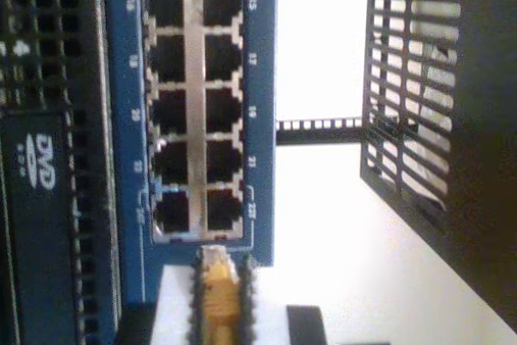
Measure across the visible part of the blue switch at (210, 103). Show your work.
True size ≈ 4.2 cm
Endpoints: (114, 103), (273, 103)
Apparent size = 273 − 114 = 159 px
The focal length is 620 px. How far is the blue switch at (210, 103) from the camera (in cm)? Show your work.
Distance = focal length × true size / apparent size = 620 × 4.2 / 159 = 16.4 cm
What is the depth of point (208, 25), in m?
0.16
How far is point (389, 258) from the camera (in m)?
2.96
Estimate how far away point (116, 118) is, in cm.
16.4
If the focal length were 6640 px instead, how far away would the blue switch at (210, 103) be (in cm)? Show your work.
Distance = focal length × true size / apparent size = 6640 × 4.2 / 159 = 175.4 cm
